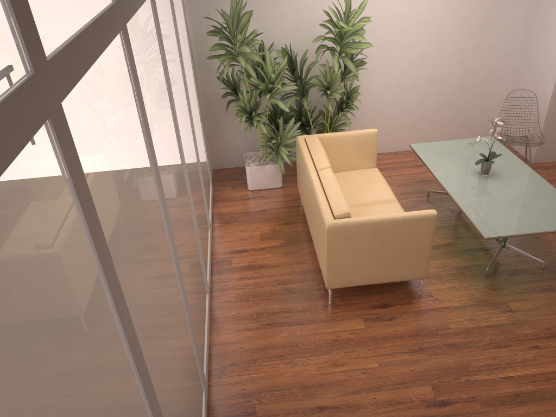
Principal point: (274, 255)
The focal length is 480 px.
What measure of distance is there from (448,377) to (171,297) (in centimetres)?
210

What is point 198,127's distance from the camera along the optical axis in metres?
4.92

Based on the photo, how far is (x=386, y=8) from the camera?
5393 millimetres

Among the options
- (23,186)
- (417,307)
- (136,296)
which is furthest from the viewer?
(417,307)

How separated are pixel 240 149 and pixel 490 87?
10.6ft

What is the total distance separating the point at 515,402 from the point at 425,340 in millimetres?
737

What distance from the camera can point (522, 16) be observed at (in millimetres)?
5577

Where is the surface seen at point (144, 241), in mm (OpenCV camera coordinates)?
(-530, -56, 1948)

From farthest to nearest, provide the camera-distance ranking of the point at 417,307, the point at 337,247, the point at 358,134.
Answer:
the point at 358,134
the point at 417,307
the point at 337,247

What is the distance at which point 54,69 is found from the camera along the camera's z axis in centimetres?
116

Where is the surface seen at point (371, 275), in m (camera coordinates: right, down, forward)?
(0.79, 0.17, 3.92)

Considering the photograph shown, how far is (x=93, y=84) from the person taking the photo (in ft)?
4.89

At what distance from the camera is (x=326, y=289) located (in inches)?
166

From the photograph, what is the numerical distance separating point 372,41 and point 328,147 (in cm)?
157

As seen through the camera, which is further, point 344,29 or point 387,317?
point 344,29

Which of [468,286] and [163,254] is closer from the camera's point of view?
[163,254]

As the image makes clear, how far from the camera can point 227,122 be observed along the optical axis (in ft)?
19.6

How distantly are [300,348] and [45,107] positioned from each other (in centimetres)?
289

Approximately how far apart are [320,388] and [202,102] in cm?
390

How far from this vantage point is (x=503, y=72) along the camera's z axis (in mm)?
5942

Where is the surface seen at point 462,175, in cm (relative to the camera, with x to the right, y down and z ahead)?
(181, -77, 460)

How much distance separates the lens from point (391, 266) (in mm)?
3884

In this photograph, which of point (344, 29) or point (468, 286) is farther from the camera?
point (344, 29)
